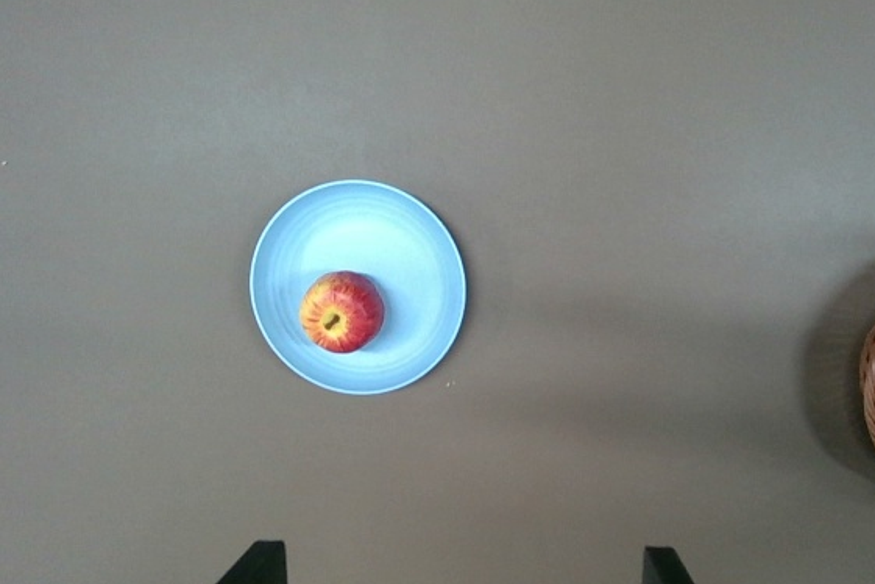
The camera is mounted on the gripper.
If one were laid flat on top of the other, which could end up completely hidden from above, the apple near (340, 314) or the blue plate near (368, 228)?
the apple
If each were laid down on its own shelf, which would need the shorter shelf, the apple or the blue plate near (368, 228)?
the apple
